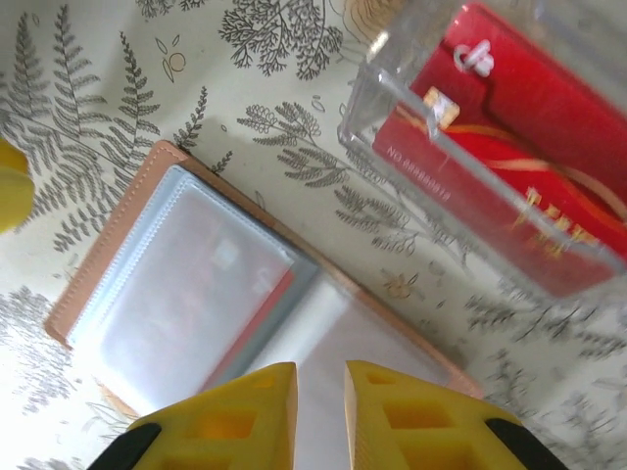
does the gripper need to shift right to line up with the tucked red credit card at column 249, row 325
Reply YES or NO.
NO
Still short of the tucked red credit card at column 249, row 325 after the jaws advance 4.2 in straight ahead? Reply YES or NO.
NO
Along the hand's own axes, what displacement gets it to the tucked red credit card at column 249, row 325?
left: 1.1 in, down: 0.9 in and forward: 2.0 in
